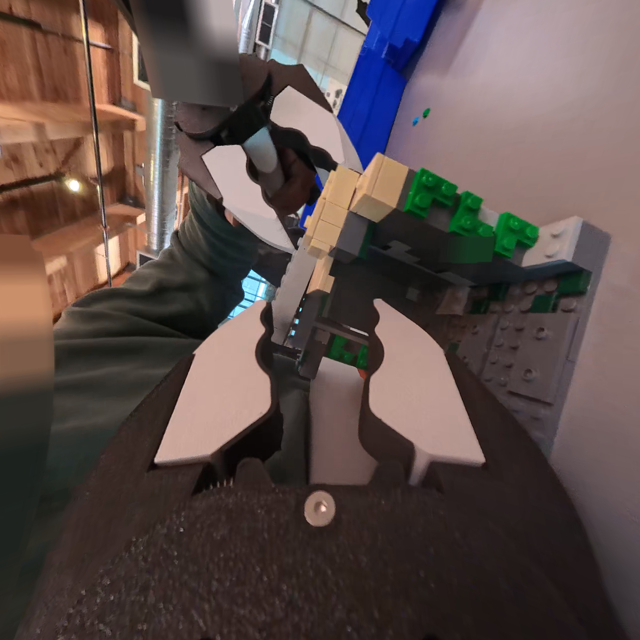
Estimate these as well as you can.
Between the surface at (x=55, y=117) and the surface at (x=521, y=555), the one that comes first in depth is the surface at (x=521, y=555).
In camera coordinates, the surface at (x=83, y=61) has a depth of 111.1 inches.
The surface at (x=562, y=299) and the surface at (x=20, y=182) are 162.9 inches apart.
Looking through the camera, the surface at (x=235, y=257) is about 14.4 inches away.
